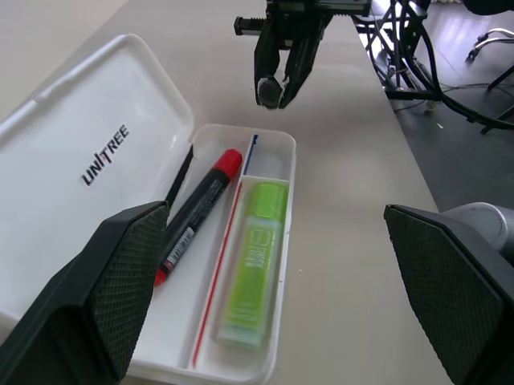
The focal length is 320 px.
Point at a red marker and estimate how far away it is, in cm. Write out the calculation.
Position in the image: (201, 212)
Edge pixels: (181, 207), (202, 222)
Size in pixels = √((202 - 181)² + (222 - 207)²) = 26 px
True size ≈ 1.8 cm
Distance = focal length × true size / size in pixels = 320 × 1.8 / 26 = 22.2 cm
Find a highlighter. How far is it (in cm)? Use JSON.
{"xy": [253, 261], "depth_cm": 19.7}
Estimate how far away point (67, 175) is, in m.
0.163
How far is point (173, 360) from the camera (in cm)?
15.9
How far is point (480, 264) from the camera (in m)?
0.063
